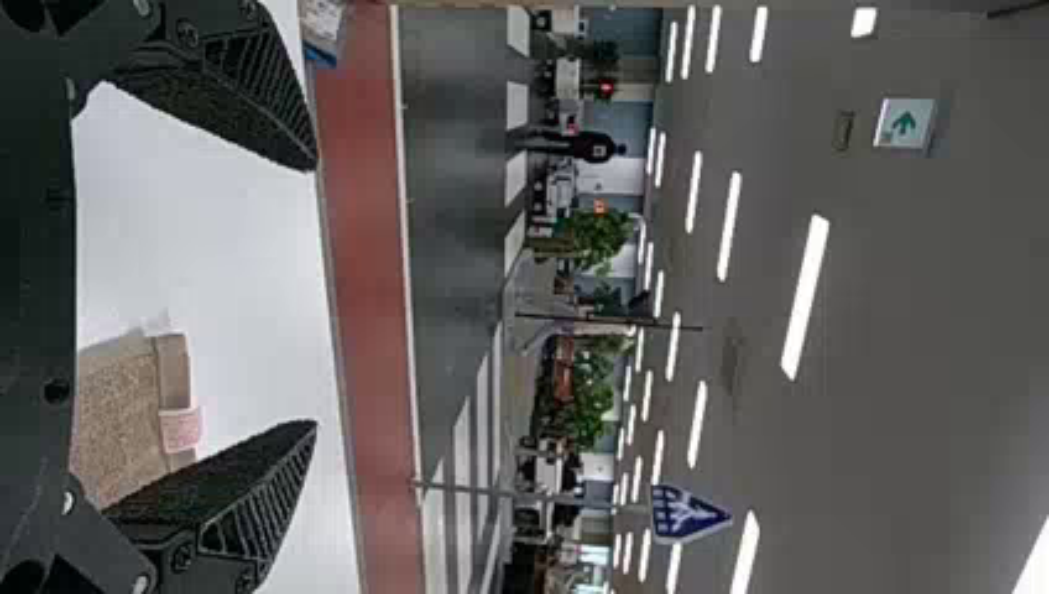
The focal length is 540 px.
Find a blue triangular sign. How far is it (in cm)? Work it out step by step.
Position in the image: (686, 513)
Endpoints: (654, 514), (731, 514)
Size in pixels = 731 - 654 = 77 px
Actual size: about 46.9 cm
Distance from the camera = focal length * actual size / size in pixels = 540 * 46.9 / 77 = 328.9 cm
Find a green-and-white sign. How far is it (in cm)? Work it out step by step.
Position in the image: (904, 122)
Endpoints: (878, 120), (930, 126)
Size in pixels = sqrt((930 - 878)^2 + (126 - 120)^2) = 52 px
Actual size: about 23.6 cm
Distance from the camera = focal length * actual size / size in pixels = 540 * 23.6 / 52 = 245.1 cm
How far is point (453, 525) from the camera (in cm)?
488.9
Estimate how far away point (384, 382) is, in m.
3.023
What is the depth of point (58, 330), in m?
0.096
